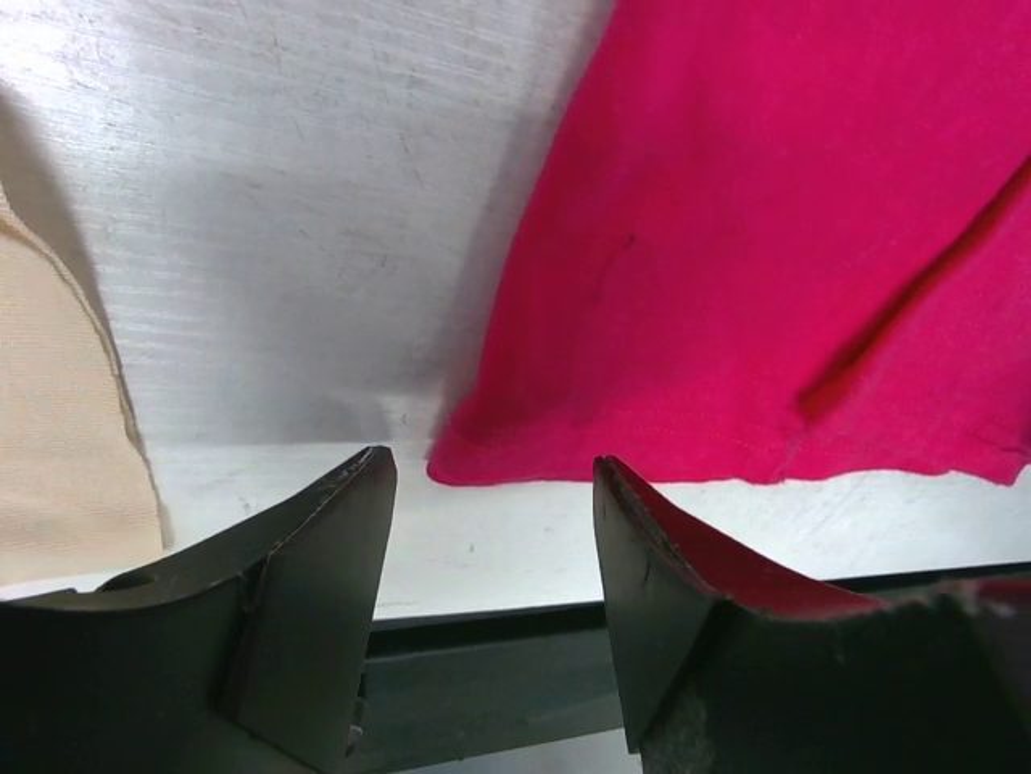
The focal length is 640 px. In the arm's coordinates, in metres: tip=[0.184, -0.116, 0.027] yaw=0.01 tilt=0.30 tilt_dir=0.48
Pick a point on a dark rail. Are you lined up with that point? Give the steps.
Dark rail: at (484, 629)
Going straight down, the gripper lands at: (484, 444)
Gap right in the image ≈ 0.000 m
Gap up in the image ≈ -0.125 m
Image right, in the arm's axes = (cos(yaw), sin(yaw)) = (cos(0.01), sin(0.01)) = (1.000, 0.010)
Image up, in the arm's axes = (-sin(yaw), cos(yaw)) = (-0.010, 1.000)
Move = gap right · image right + gap up · image up = 0.000 · (1.000, 0.010) + (-0.125) · (-0.010, 1.000) = (0.001, -0.125) m
Goal = tip + move = (0.184, -0.116) + (0.001, -0.125) = (0.185, -0.241) m
Length of the move = √(0.001² + (-0.125)²) = 0.125 m
Lined up (within 0.02 m)? 0.125 ≥ 0.02, so no
